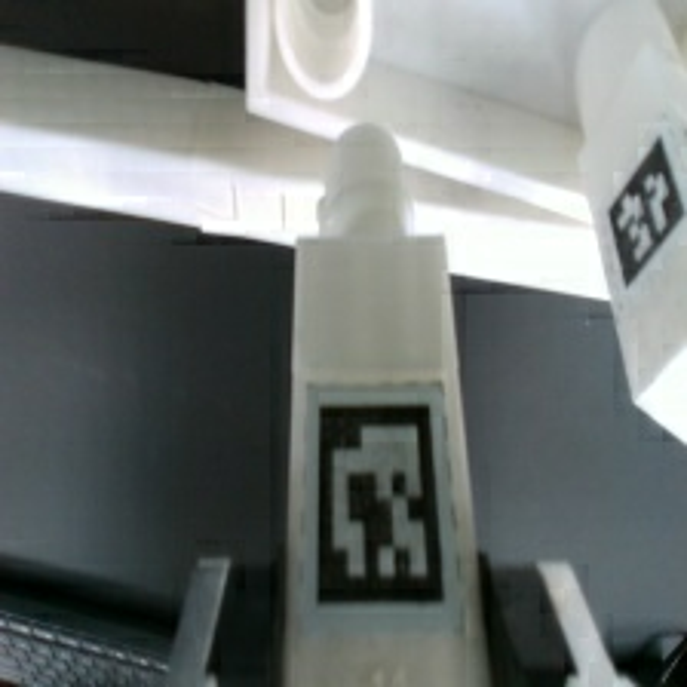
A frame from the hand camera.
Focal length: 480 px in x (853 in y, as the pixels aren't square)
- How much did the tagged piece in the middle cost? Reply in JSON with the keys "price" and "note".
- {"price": null, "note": "The photo doesn't show what the piece cost, so I can't tell."}
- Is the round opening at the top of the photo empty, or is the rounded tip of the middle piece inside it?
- The round opening is empty, as the tip of the middle piece is still outside it.
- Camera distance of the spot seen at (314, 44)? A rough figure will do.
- Approx. 0.18 m.
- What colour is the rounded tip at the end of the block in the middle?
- White
